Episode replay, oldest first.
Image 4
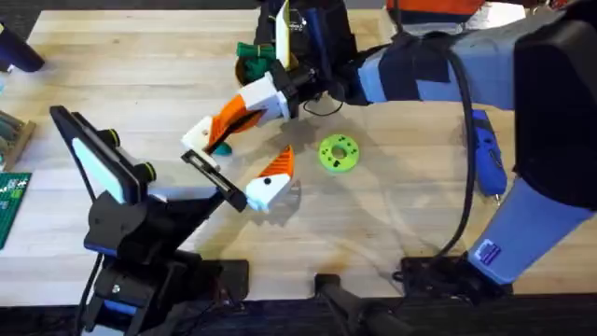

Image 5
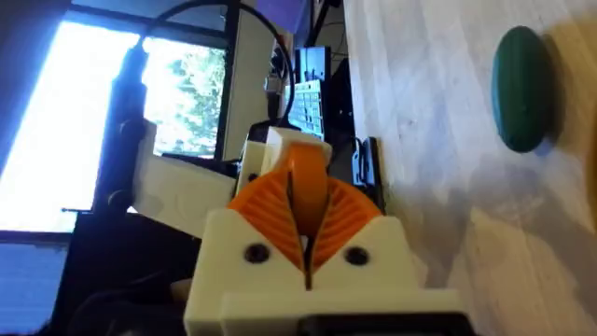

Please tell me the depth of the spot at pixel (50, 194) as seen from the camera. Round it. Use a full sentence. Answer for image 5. The spot at pixel (50, 194) sits 221 cm from the camera.
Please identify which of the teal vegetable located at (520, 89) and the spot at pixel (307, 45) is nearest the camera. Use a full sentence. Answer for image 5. Comparing the teal vegetable located at (520, 89) with the spot at pixel (307, 45), the nearer to the camera is the teal vegetable located at (520, 89).
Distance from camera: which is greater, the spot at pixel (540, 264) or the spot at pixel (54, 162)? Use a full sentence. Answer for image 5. For the spot at pixel (540, 264) versus the spot at pixel (54, 162), the deeper object is the spot at pixel (54, 162).
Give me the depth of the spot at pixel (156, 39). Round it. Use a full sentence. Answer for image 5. Looking through the camera, the spot at pixel (156, 39) is about 293 cm away.
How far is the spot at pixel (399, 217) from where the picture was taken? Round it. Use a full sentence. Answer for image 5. The spot at pixel (399, 217) sits 40 cm from the camera.
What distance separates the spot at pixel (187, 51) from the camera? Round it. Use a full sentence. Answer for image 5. The camera depth at the spot at pixel (187, 51) is 298 cm.
